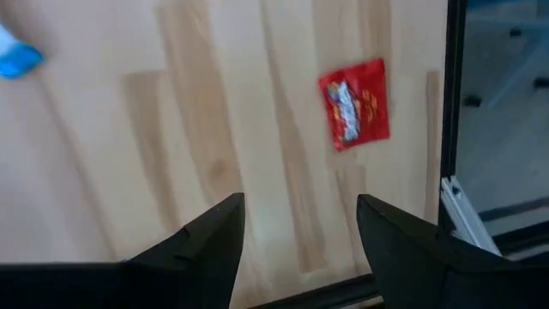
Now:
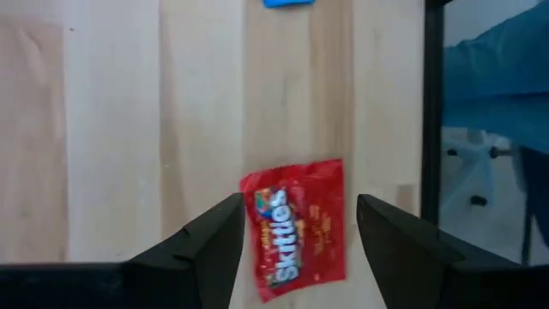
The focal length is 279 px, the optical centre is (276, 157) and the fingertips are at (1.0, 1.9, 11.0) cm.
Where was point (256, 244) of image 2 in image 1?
[331, 118]
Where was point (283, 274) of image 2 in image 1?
[349, 134]
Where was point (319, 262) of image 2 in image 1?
[371, 127]
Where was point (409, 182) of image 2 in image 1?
[436, 68]
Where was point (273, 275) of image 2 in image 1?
[343, 136]
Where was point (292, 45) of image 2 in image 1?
out of view
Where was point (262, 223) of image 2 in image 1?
[333, 104]
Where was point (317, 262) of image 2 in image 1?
[370, 127]
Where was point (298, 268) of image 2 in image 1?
[358, 131]
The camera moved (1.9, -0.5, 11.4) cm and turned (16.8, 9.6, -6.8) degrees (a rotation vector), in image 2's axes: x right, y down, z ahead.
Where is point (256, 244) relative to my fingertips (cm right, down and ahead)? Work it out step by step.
Same point in image 1: (331, 118)
Lens distortion: small
Without the rotation = (331, 118) rotated by (-16.8, -9.6, 6.8) degrees = (283, 204)
Shift in y = 204 - 244 = -40 px
Pixels from centre = 204 - 157 = 47 px
Depth = (focal length * move down - pixels from centre * move ahead) / shift = (279 * (-0.5) - 47 * 11.4) / (-40) = (-139.5 - 535.8) / (-40) = -675.3 / (-40) = 16.9 cm
Right of the camera = (x - centre x) * depth / focal length = (256 - 276) * 16.9 / 279 = -1.2 cm
Down from the camera = (y - centre y) * depth / focal length = (244 - 157) * 16.9 / 279 = 5.3 cm
Offset = (right, down, depth) - fingertips = (-1.2, 5.3, 16.9) - (1.0, 1.9, 11.0) = (-2.2, 3.4, 5.9) cm
Would the fingertips close on that exact spot? no
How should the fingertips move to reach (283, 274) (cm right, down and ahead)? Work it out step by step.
Same point in image 1: (349, 134)
Lens distortion: small
Without the rotation = (349, 134) rotated by (-16.8, -9.6, 6.8) degrees = (299, 222)
Shift in y = 222 - 274 = -52 px
Pixels from centre = 222 - 157 = 65 px
Depth = (focal length * move down - pixels from centre * move ahead) / shift = (279 * (-0.5) - 65 * 11.4) / (-52) = (-139.5 - 741) / (-52) = -880.5 / (-52) = 16.9 cm
Right of the camera = (x - centre x) * depth / focal length = (283 - 276) * 16.9 / 279 = 0.4 cm
Down from the camera = (y - centre y) * depth / focal length = (274 - 157) * 16.9 / 279 = 7.1 cm
Offset = (right, down, depth) - fingertips = (0.4, 7.1, 16.9) - (1.0, 1.9, 11.0) = (-0.6, 5.2, 5.9) cm
Would the fingertips close on that exact spot? no
